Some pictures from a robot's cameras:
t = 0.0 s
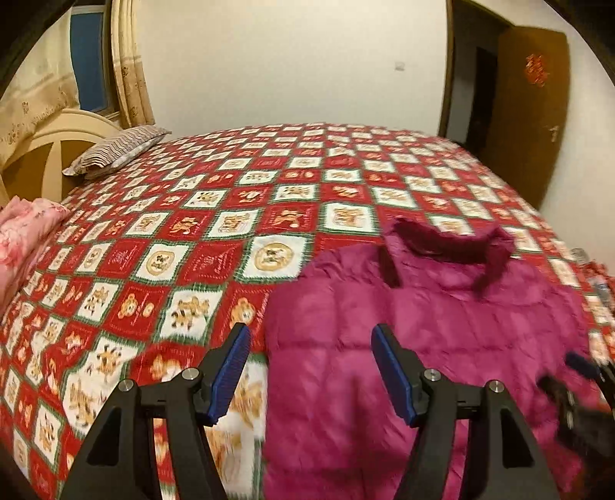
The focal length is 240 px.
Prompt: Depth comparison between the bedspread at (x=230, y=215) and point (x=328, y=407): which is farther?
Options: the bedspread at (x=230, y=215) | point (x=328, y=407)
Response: the bedspread at (x=230, y=215)

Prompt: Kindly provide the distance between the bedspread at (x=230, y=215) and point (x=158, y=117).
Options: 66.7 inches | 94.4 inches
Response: 66.7 inches

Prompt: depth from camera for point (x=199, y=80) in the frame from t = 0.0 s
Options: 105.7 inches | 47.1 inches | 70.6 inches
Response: 47.1 inches

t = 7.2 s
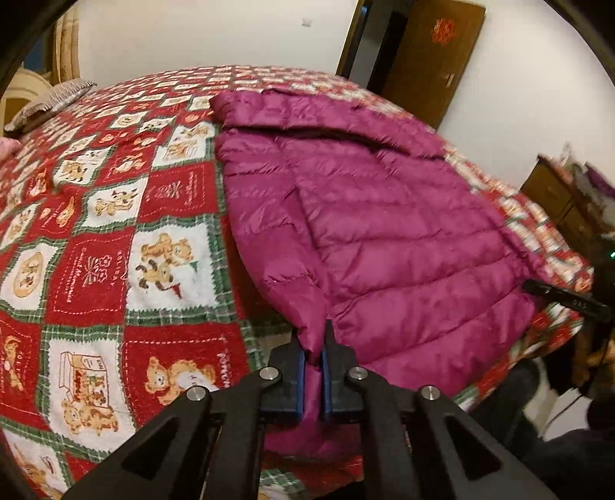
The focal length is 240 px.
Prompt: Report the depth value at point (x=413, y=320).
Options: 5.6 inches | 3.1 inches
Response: 5.6 inches

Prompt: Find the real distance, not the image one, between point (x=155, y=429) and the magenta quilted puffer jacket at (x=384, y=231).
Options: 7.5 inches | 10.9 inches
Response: 7.5 inches

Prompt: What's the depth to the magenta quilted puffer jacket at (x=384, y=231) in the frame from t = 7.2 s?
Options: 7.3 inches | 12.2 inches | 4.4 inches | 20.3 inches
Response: 7.3 inches

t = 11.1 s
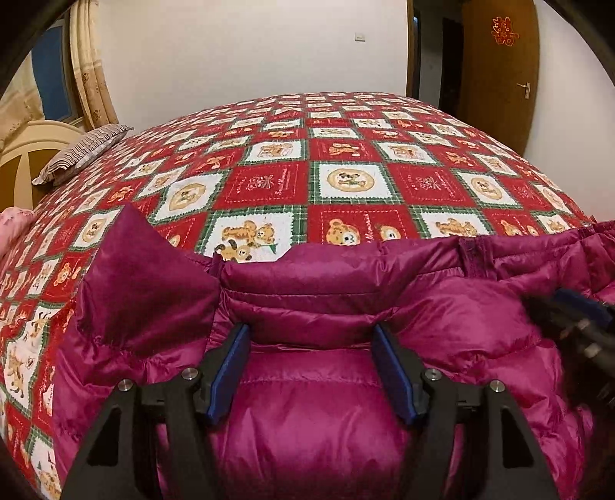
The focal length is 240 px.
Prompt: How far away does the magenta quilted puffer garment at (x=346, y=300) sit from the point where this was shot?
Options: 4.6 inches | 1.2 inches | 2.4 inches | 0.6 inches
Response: 4.6 inches

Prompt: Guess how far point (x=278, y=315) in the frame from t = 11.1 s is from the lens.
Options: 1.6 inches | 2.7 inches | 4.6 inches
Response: 4.6 inches

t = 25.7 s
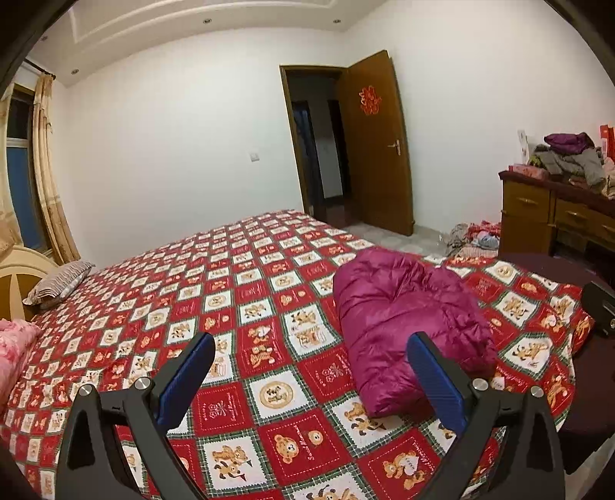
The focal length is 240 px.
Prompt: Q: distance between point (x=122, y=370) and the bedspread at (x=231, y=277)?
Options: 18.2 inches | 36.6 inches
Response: 18.2 inches

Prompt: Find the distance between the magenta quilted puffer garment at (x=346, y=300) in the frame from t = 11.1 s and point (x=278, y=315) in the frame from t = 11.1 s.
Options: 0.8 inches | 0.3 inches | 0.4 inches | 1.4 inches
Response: 1.4 inches

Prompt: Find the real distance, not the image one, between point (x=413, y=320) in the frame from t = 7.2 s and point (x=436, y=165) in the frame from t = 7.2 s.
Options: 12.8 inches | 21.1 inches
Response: 12.8 inches

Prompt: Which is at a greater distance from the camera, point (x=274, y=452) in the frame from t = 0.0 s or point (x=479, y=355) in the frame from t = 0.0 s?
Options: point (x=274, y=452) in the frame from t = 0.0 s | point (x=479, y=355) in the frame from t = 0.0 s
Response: point (x=479, y=355) in the frame from t = 0.0 s

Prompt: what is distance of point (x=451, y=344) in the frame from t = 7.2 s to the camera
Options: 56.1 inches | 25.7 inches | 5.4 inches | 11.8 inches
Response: 5.4 inches

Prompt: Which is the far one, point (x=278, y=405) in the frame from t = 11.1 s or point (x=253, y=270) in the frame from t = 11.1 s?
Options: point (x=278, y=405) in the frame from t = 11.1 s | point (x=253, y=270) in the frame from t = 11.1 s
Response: point (x=253, y=270) in the frame from t = 11.1 s

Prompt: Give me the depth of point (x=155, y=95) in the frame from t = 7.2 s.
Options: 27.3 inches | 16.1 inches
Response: 16.1 inches

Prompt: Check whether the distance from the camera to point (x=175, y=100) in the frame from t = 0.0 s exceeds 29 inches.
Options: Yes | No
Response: Yes

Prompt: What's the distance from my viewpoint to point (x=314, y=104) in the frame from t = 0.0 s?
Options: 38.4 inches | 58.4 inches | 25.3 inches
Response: 58.4 inches

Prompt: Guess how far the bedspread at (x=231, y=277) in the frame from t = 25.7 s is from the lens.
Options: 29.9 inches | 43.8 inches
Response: 29.9 inches

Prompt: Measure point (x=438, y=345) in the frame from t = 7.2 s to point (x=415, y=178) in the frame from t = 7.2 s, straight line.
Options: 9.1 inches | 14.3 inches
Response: 9.1 inches

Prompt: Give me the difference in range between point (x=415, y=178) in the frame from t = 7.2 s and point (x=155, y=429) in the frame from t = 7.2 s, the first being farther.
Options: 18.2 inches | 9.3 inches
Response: 9.3 inches

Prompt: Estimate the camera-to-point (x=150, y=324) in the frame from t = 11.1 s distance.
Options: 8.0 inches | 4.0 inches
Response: 4.0 inches

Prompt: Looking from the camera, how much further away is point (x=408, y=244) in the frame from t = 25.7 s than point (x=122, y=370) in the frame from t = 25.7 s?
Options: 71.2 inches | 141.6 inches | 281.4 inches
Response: 71.2 inches

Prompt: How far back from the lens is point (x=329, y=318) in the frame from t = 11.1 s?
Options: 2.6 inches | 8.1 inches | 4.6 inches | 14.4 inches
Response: 4.6 inches

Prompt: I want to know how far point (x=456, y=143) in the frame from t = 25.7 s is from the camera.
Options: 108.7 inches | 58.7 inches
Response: 58.7 inches

